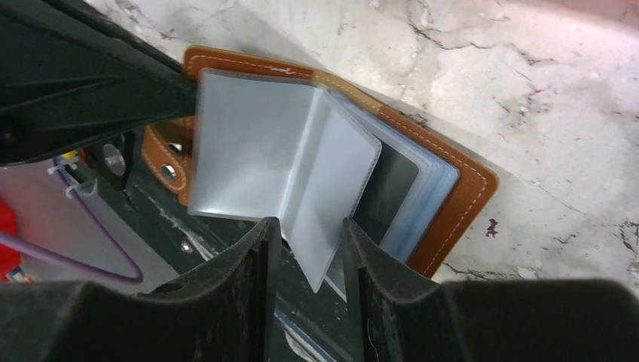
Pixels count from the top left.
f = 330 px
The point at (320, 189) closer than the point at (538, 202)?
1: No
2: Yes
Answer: 1
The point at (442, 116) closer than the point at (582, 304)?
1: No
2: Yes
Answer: 1
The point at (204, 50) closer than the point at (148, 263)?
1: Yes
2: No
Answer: 1
